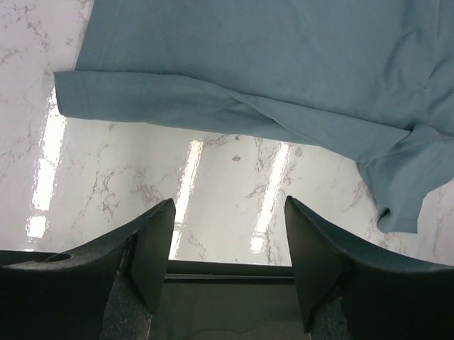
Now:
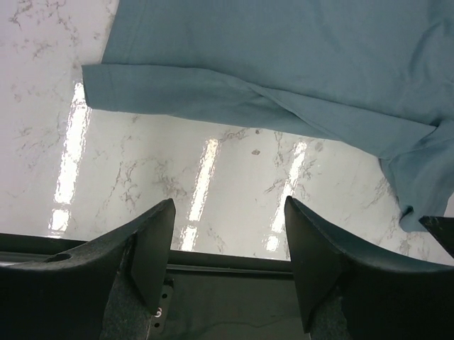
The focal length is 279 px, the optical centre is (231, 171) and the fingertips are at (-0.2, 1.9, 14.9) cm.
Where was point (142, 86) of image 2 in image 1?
[119, 94]
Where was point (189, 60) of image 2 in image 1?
[167, 67]
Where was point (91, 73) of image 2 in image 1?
[64, 80]
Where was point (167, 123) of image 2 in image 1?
[145, 131]
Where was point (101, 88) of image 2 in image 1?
[74, 95]
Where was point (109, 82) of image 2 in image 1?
[83, 89]
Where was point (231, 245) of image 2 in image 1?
[213, 252]
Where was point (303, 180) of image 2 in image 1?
[283, 185]
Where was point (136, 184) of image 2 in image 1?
[114, 193]
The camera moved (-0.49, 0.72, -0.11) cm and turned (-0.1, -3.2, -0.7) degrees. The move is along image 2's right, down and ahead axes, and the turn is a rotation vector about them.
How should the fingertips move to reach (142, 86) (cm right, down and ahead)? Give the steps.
Match in image 1: (119, 94)
Lens distortion: small
With the camera's turn undone = (119, 94) rotated by (0.1, 3.2, 0.7) degrees = (138, 94)
Parallax in y = 94 - 86 = 8 px, too small to triangulate
Depth by eye ≈ 27.6 cm
Right of the camera = (x - centre x) * depth / focal length = (142 - 231) * 27.6 / 279 = -8.8 cm
Down from the camera = (y - centre y) * depth / focal length = (86 - 171) * 27.6 / 279 = -8.4 cm
Offset = (right, down, depth) - fingertips = (-8.8, -8.4, 27.6) - (-0.2, 1.9, 14.9) = (-8.6, -10.3, 12.7) cm
Between the fingers? no
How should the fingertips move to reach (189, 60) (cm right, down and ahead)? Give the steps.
Match in image 1: (167, 67)
Lens distortion: small
With the camera's turn undone = (167, 67) rotated by (0.1, 3.2, 0.7) degrees = (184, 67)
Parallax in y = 67 - 60 = 7 px, too small to triangulate
Depth by eye ≈ 29.2 cm
Right of the camera = (x - centre x) * depth / focal length = (189 - 231) * 29.2 / 279 = -4.4 cm
Down from the camera = (y - centre y) * depth / focal length = (60 - 171) * 29.2 / 279 = -11.6 cm
Offset = (right, down, depth) - fingertips = (-4.4, -11.6, 29.2) - (-0.2, 1.9, 14.9) = (-4.2, -13.5, 14.3) cm
Between the fingers? no
